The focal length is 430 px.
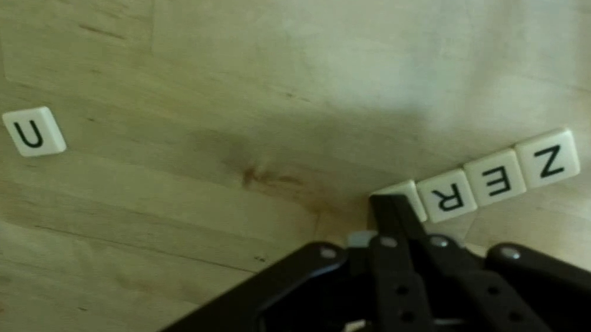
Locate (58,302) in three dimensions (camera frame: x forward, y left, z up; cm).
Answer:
(22.3, 12.1, -7.0)

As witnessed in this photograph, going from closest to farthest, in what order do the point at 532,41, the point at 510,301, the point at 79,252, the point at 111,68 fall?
the point at 510,301 → the point at 532,41 → the point at 111,68 → the point at 79,252

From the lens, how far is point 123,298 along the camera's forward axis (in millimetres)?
216

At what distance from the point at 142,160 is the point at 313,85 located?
0.254ft

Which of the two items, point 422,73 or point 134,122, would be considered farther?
point 134,122

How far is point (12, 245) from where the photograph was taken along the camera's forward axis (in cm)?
20.8

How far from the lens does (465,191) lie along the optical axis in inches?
6.54

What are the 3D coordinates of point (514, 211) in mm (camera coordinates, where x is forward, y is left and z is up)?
(168, -87, -18)

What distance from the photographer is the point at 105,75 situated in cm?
16.5

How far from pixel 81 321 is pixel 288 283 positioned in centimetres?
17.2

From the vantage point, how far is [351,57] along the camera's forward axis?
0.493 feet

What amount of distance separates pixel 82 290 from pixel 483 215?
19.2cm

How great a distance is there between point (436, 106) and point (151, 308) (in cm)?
16.6

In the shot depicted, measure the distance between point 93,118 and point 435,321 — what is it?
14.5 centimetres

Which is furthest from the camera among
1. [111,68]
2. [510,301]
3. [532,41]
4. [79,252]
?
[79,252]

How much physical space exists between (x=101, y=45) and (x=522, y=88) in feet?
0.49

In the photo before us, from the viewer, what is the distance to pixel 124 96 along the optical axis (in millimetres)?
168

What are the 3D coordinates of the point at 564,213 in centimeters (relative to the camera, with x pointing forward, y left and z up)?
(16.6, -10.5, -1.9)

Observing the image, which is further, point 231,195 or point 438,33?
point 231,195

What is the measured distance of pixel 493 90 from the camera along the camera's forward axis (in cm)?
14.9

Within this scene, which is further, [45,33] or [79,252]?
[79,252]

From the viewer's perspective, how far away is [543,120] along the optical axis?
0.15m

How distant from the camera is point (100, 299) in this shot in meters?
0.22
